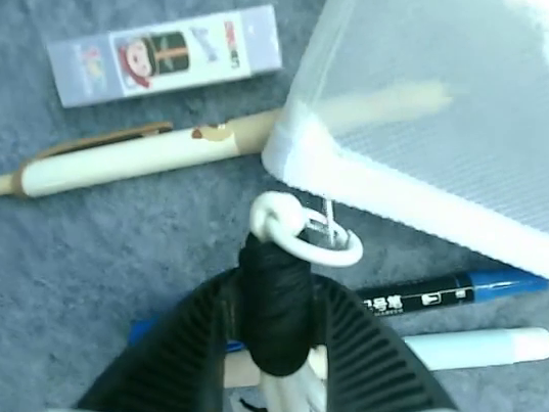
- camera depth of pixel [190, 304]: 10.9 cm
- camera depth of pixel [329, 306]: 11.0 cm
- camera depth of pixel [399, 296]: 14.9 cm
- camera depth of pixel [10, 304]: 16.7 cm
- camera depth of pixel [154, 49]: 12.1 cm
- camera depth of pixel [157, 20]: 13.4 cm
